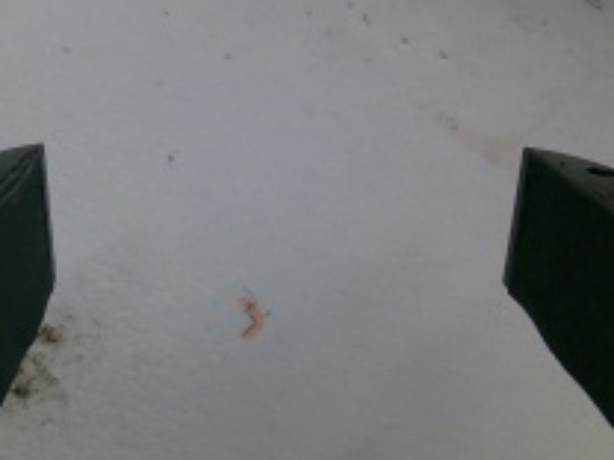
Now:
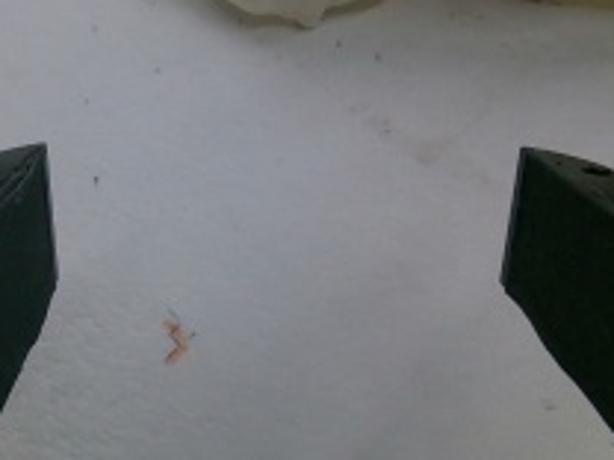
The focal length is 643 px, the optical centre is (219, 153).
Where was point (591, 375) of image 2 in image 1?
on the gripper
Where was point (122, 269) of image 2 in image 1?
[198, 246]
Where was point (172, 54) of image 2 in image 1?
[242, 41]
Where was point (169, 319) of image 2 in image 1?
[245, 296]
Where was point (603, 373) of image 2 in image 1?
on the gripper
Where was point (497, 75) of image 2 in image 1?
[562, 79]
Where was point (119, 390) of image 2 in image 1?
[198, 361]
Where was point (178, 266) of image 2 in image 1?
[253, 246]
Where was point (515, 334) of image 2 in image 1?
hidden
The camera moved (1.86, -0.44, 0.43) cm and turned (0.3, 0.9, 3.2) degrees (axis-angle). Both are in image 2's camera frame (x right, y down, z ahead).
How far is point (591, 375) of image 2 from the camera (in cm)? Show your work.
Match in image 1: it moves with the camera, so can't triangulate
Depth ≈ 8.4 cm
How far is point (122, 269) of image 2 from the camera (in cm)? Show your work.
Match in image 1: (198, 246)
Lens distortion: small
With the camera's turn undone = (198, 246) rotated by (-0.3, -0.9, -3.2) degrees = (193, 251)
Parallax in x = 193 − 122 = 71 px
Pixels from centre = 193 − 219 = -26 px
Depth = (focal length × move right − pixels from centre × move ahead) / parallax = (643 × 1.86 − (-26) × 0.43) / 71 = (1195.98 − (-11.18)) / 71 = 1207.16 / 71 = 17.0 cm
